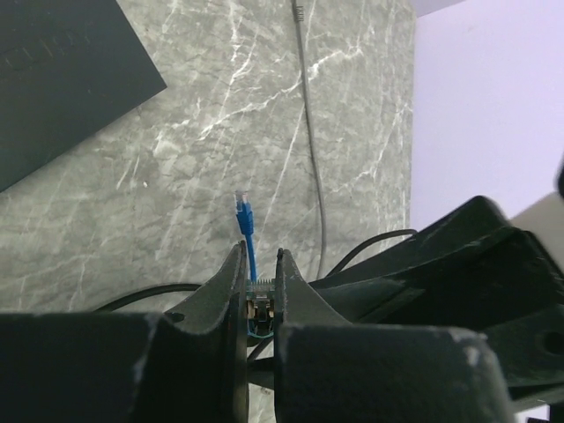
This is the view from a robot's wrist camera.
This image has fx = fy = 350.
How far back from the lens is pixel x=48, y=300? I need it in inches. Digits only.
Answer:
8.6
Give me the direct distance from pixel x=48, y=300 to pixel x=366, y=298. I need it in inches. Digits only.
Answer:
7.7
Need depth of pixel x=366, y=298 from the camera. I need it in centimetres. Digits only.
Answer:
15.9
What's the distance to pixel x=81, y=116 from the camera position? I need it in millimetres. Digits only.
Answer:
208
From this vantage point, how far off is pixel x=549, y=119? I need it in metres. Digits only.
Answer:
0.597
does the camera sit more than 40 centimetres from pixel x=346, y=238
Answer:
yep
